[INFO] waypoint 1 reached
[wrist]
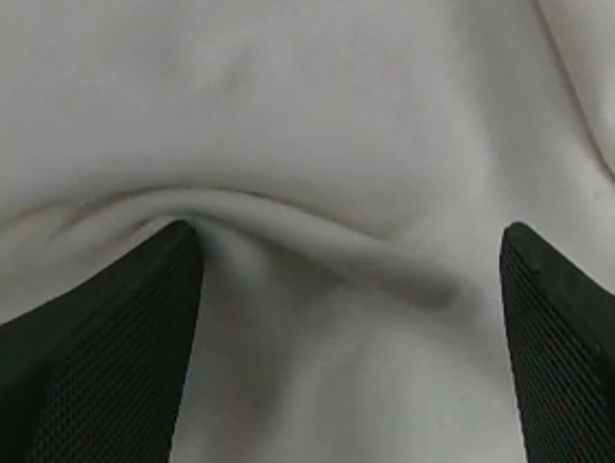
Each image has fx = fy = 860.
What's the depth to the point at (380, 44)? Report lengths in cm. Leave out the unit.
15.6
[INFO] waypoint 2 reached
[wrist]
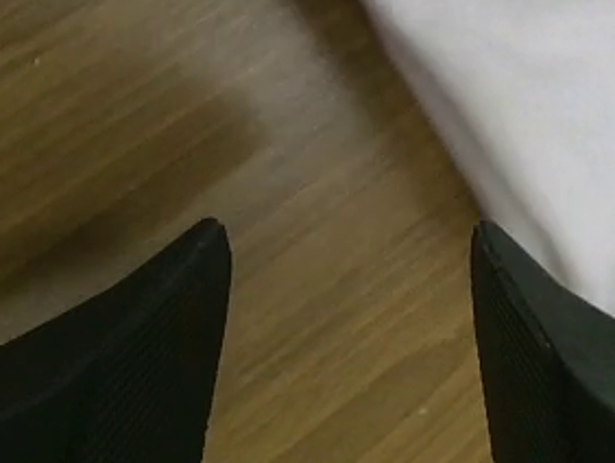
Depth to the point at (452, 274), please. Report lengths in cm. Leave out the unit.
21.5
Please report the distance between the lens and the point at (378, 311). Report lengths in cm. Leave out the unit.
20.8
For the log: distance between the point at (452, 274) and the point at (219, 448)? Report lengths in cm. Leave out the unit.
6.9
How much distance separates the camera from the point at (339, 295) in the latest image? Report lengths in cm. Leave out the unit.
20.0
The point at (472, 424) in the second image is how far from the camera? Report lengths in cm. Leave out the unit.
23.7
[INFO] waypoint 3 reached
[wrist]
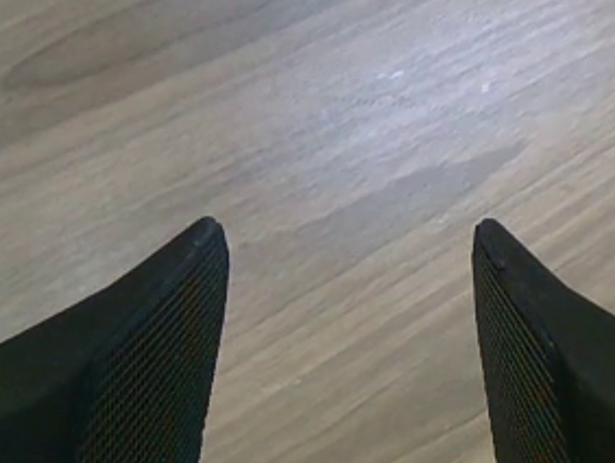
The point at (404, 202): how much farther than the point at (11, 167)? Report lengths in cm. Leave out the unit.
4.0
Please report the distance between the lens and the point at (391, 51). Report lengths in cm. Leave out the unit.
24.0
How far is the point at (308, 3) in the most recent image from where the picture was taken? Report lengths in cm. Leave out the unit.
22.8
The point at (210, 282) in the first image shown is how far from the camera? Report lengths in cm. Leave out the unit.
15.7
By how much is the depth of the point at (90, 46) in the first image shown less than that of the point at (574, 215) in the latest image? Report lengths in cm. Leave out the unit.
13.9
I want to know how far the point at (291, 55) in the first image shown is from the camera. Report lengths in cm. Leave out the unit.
15.1
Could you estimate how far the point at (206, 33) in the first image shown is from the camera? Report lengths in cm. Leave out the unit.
14.6
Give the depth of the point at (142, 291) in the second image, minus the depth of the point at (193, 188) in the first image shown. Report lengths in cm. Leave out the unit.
-4.1
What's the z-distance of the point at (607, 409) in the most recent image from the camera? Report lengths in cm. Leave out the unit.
6.8
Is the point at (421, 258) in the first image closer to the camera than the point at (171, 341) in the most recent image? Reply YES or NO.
NO
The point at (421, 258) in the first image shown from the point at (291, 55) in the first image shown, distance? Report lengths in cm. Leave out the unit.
4.8
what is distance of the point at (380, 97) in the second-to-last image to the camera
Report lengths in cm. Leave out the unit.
18.7
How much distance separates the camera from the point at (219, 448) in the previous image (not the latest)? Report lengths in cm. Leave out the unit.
19.9
